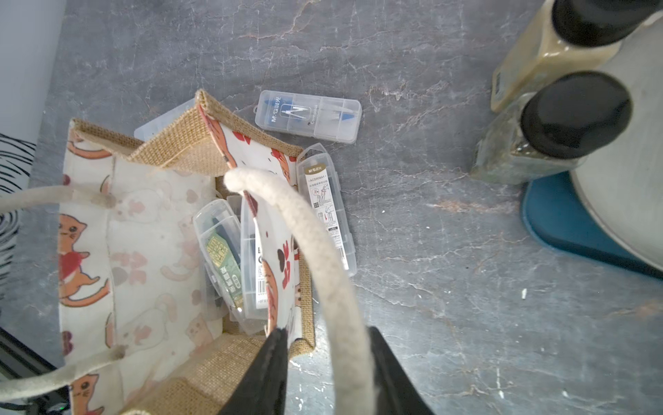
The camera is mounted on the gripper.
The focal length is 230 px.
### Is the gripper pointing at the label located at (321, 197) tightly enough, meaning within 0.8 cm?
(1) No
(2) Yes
(1)

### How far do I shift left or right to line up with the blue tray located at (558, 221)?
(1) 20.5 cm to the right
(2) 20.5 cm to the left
(1)

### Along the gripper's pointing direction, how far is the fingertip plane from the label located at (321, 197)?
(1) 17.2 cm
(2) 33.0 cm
(1)

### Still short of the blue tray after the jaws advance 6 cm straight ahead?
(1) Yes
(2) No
(1)

